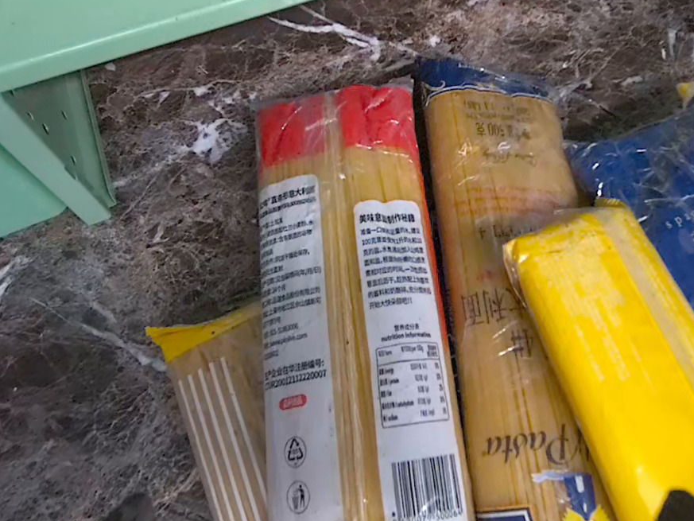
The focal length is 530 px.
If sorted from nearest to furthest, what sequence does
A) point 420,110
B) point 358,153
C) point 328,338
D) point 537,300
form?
point 537,300
point 328,338
point 358,153
point 420,110

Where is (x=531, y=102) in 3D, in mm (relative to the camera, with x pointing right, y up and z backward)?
(104, 84, -286)

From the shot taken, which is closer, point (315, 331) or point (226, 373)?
point (315, 331)

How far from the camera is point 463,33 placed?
14.01 inches

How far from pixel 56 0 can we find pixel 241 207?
13.6 cm

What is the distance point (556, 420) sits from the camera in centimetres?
21.6

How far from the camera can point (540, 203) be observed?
0.852 feet

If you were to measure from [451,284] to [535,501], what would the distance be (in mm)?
91

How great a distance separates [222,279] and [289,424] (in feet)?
0.34

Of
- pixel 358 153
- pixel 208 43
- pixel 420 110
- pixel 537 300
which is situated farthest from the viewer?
pixel 208 43

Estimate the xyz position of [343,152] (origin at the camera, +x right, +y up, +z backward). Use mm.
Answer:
(-1, 50, -260)

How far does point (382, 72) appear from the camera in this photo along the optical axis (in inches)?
13.73

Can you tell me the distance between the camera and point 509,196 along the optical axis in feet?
0.84

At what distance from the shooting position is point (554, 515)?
8.10 inches

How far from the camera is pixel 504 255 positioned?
217mm

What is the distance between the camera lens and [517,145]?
0.890ft

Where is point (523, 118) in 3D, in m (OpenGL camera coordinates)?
(0.097, 0.073, -0.279)

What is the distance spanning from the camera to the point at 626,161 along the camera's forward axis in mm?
262

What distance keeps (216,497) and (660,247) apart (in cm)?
23.0

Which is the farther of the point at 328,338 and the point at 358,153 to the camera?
the point at 358,153

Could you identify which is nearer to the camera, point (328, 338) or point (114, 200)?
point (328, 338)

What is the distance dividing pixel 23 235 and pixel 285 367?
182mm

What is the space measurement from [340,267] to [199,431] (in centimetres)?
9.6
